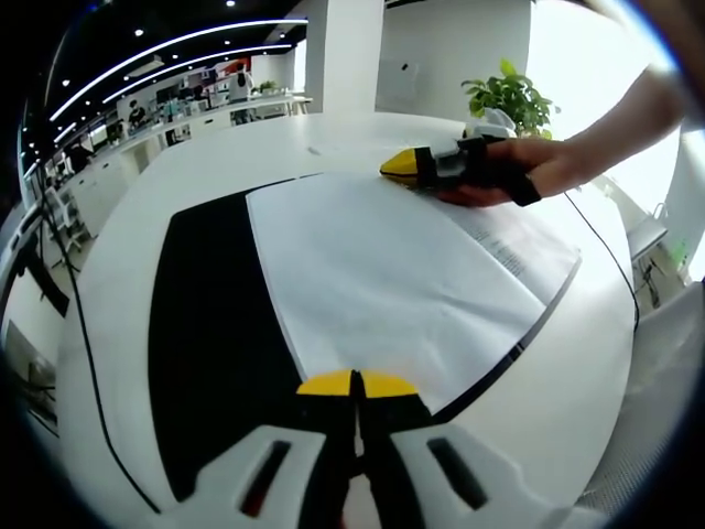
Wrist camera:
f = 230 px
Give me the depth of point column 340, row 86.
A. 102.2 centimeters B. 49.0 centimeters C. 213.4 centimeters D. 23.5 centimeters
C
Estimate, in the real 3D scene, the distance from point column 426, row 217 to point column 340, row 86.
A. 129.5 centimeters B. 279.5 centimeters C. 603.6 centimeters
B
Point column 275, row 88 or point column 426, row 217: which one is farther away from the camera?
A. point column 426, row 217 B. point column 275, row 88
B
I'd like the distance from the camera to point column 525, row 393.
A. 21.6 centimeters B. 42.9 centimeters C. 10.8 centimeters D. 5.4 centimeters
C
Measure how far point column 483, row 282 and point column 489, row 197 are from each other.
A. 22.4 centimeters B. 12.0 centimeters C. 41.7 centimeters D. 77.9 centimeters
B
